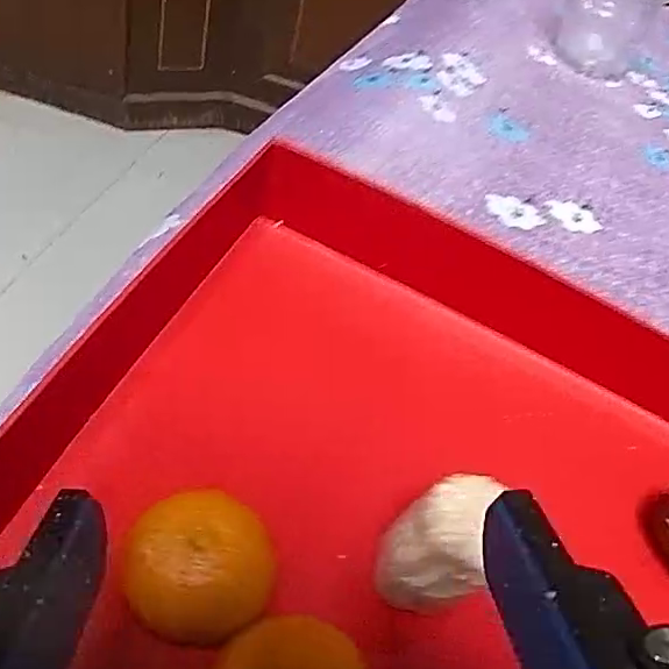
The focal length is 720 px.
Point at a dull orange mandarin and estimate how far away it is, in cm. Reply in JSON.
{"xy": [198, 552], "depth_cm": 14.0}
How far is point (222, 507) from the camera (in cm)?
14.9
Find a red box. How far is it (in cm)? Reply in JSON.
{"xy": [321, 347], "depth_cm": 21.9}
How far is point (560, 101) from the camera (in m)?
0.40
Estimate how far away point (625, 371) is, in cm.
22.5
